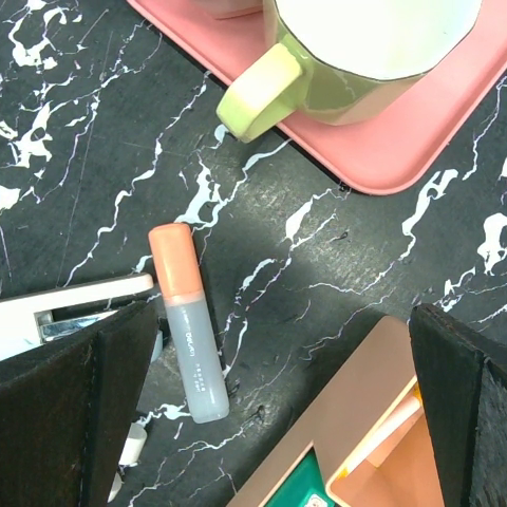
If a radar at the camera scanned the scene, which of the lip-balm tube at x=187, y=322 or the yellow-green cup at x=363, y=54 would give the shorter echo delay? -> The yellow-green cup.
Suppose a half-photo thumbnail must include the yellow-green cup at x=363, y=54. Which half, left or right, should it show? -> Right.
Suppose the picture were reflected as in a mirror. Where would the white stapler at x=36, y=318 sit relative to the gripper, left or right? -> Right.
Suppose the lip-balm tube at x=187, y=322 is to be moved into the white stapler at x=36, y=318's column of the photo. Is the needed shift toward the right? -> No.
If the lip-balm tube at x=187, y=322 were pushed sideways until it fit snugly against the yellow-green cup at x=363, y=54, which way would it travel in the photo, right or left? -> Right.
